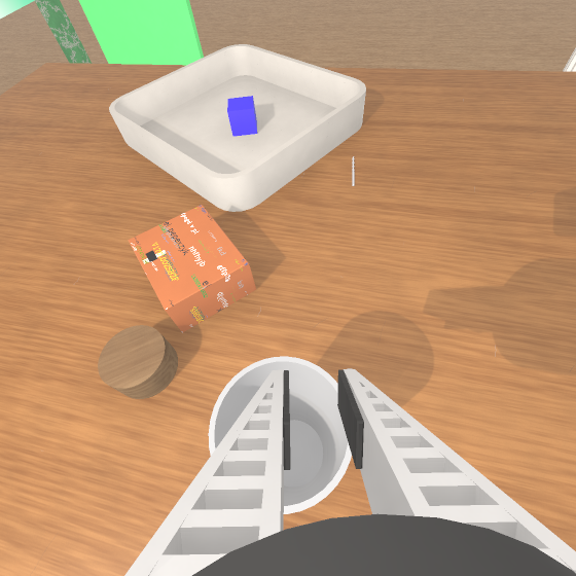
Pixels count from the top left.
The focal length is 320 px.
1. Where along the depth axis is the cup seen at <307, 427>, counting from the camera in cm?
25.3 cm
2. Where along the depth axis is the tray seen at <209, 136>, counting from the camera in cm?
50.1 cm
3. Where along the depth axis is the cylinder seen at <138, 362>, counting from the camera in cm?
26.6 cm
